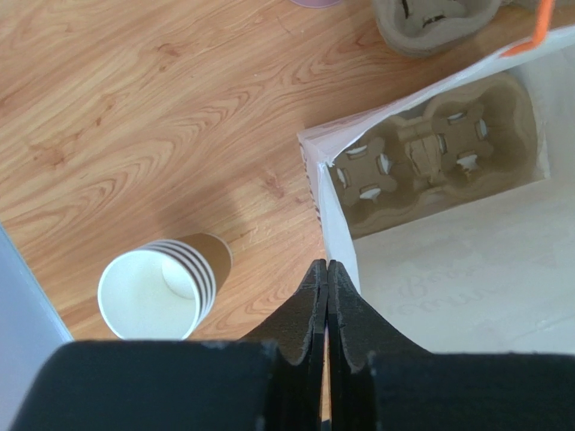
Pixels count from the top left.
whats closer to the camera the surface at (417,192) or the surface at (380,335)
Return JSON.
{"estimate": "surface at (380,335)"}
Camera distance of the surface at (227,155)? Measure in metres. Return JSON.
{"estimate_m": 0.440}
What's the depth to the surface at (33,165)? Measure in metres. Return JSON.
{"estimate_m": 0.487}
What's the distance between the surface at (237,23) and the surface at (33,165)? Measure in metres. Return JSON.
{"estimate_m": 0.292}
From where this photo was taken, how far away is the surface at (271,61)? Measure in metres. Return JSON.
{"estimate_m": 0.414}
depth from camera for the surface at (251,70)
Measure in metres. Return JSON.
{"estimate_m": 0.420}
What distance separates the surface at (227,155) from the surface at (380,335)? Measure in metres. Return JSON.
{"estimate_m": 0.384}
